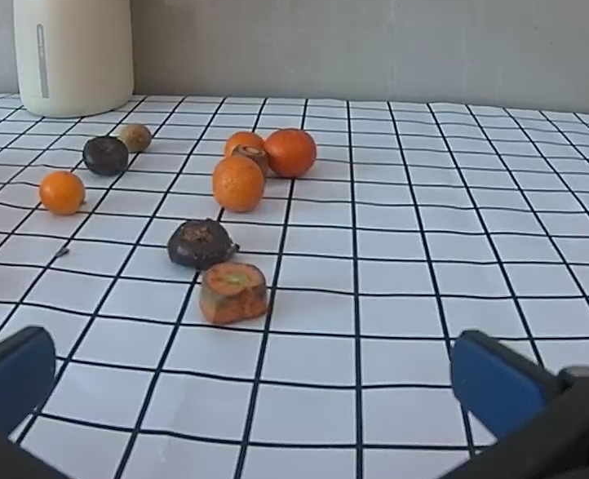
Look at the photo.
Prompt: what is distance between point (x=440, y=37) and point (x=275, y=150)
Give it in cm.
Response: 31.5 cm

Prompt: Give the depth of point (x=275, y=150) relative to the camera. Give it in cm.
Response: 48.2 cm

Prompt: Could you work out the distance between point (x=229, y=476) and point (x=538, y=28) in cm?
Response: 63.6 cm

Prompt: I'm checking: point (x=440, y=37) further than 90 cm from the camera?
Response: no

